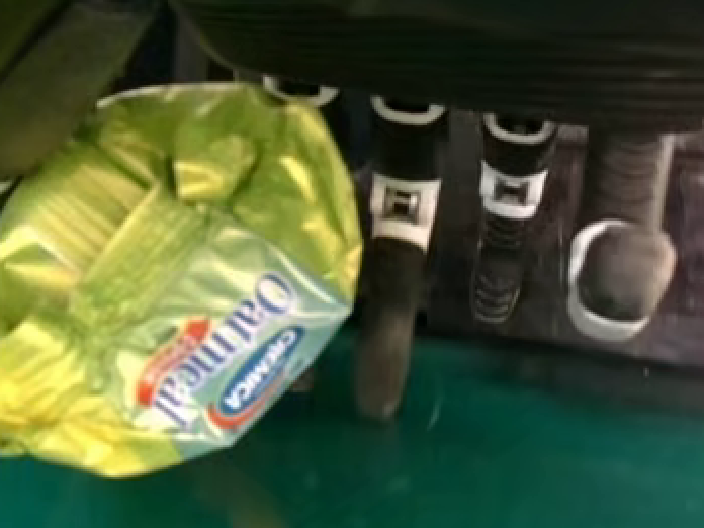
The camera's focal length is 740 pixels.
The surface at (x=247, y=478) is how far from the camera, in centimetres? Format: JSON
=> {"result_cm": 13.3}
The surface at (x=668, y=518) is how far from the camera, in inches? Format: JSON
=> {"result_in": 4.5}
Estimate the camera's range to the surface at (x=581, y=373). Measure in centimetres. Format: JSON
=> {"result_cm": 19.7}
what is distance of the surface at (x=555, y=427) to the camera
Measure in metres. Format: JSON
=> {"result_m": 0.160}
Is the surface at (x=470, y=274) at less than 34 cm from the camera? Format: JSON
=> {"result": true}
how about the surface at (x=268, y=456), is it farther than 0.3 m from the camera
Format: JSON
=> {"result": false}
